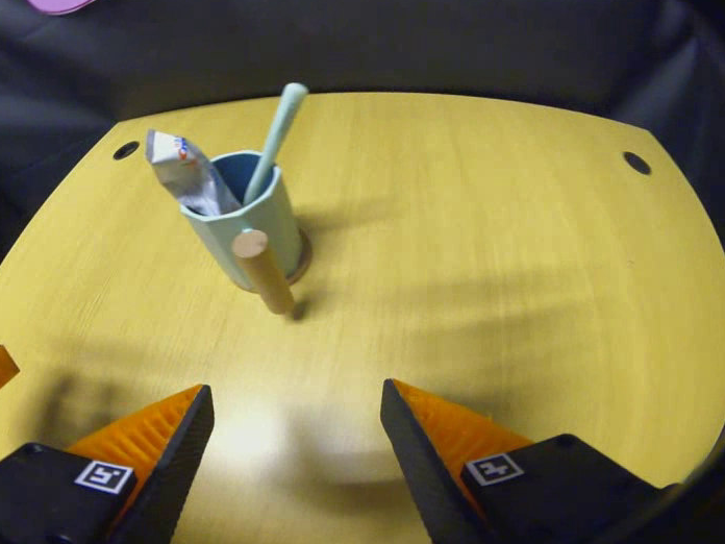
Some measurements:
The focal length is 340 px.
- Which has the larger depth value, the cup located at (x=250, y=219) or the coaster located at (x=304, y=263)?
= coaster
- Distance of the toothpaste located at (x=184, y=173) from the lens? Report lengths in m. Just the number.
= 0.172
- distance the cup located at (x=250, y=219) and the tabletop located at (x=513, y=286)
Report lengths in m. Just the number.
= 0.216
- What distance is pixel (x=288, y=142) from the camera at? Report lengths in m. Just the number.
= 0.402
